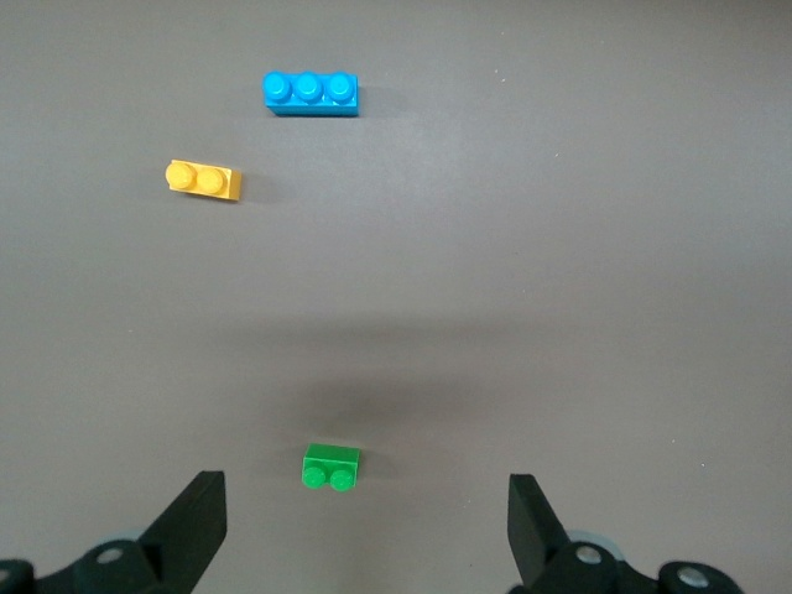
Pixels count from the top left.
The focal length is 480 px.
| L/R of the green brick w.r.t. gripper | left |
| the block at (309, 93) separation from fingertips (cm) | 41.4 |
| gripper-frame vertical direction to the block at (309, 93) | up |
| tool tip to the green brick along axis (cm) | 38.3 |
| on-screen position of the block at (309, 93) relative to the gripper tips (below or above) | above |
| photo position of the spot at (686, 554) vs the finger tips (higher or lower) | lower |
